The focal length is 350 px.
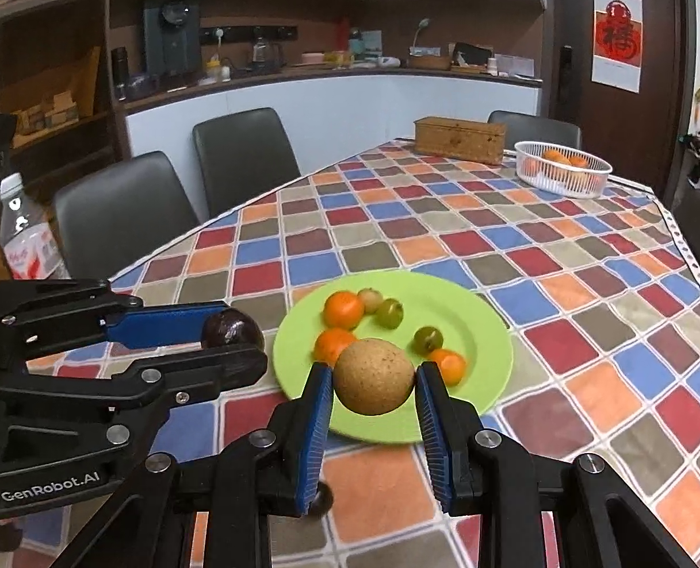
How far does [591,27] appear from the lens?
135.4 centimetres

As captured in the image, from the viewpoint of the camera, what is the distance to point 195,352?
0.12m

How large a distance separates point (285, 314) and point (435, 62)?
6.545 ft

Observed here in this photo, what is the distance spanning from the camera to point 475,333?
12.84 inches

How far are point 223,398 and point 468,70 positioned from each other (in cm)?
204.2

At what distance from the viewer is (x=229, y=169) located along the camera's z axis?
107.1 centimetres

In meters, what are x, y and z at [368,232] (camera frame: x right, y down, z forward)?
(0.028, -0.078, 0.542)

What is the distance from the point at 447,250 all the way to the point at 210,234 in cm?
38.9

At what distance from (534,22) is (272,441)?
7.575 ft

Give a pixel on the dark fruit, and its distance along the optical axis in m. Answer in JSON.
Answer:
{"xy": [231, 330], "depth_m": 0.141}

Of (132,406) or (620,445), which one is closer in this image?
(132,406)

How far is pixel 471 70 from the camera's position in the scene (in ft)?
5.43

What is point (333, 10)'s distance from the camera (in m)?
1.81

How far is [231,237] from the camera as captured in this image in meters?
0.56

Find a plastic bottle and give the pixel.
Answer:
[27,243]

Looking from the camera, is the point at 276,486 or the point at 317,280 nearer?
the point at 276,486

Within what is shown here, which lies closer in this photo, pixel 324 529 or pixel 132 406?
pixel 132 406

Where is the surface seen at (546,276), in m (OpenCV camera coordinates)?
(0.260, -0.009, 0.420)

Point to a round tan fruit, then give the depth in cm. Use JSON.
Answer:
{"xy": [375, 375], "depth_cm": 11.4}

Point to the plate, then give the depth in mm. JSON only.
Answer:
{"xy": [455, 300], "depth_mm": 366}

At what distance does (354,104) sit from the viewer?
1659 mm
